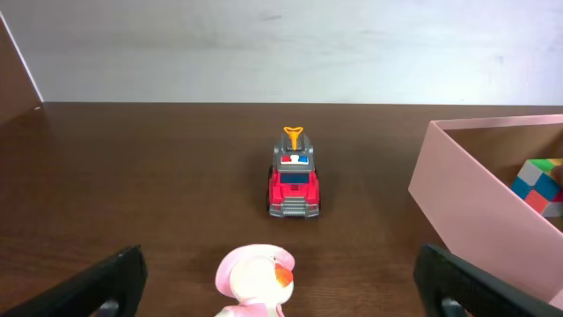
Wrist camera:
[request] How far laterally do the gripper fingers have to travel to be aligned with the colored cube @ (x=537, y=187)? Tell me briefly.
[reply] It comes to 30.5 centimetres right.
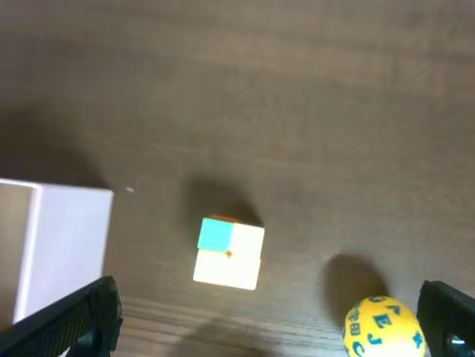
[request] How far laterally do the gripper fingers have to travel to be aligned with the coloured puzzle cube? Tell me briefly.
[reply] It comes to 3.4 centimetres left.
